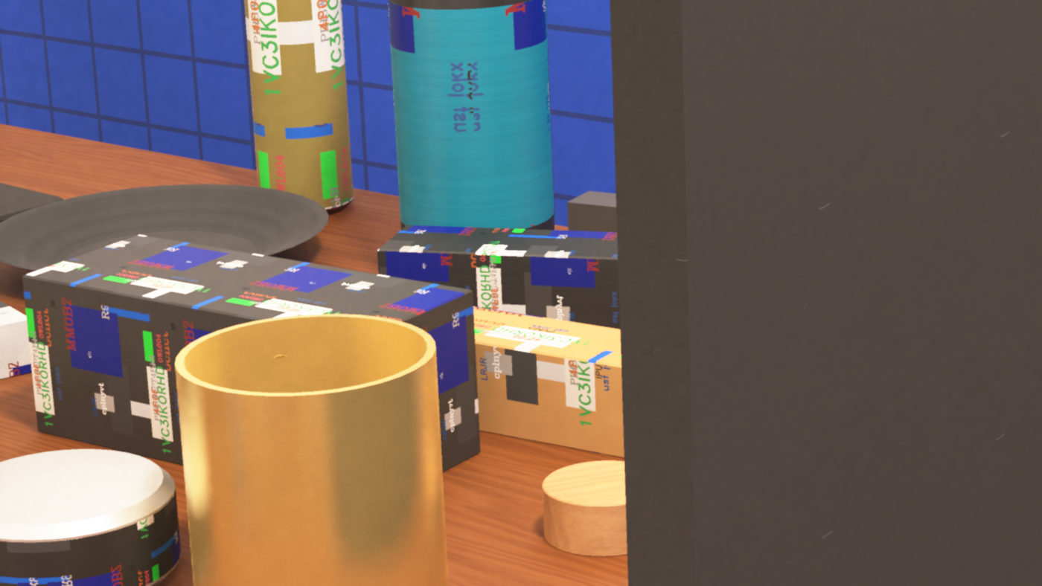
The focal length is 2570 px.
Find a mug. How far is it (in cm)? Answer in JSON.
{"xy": [313, 454], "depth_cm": 86.9}
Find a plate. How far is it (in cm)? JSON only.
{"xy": [162, 217], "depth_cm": 141.5}
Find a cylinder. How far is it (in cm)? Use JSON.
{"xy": [586, 509], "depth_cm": 94.9}
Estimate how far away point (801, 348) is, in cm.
62.1
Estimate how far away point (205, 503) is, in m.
0.892
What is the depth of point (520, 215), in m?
1.243
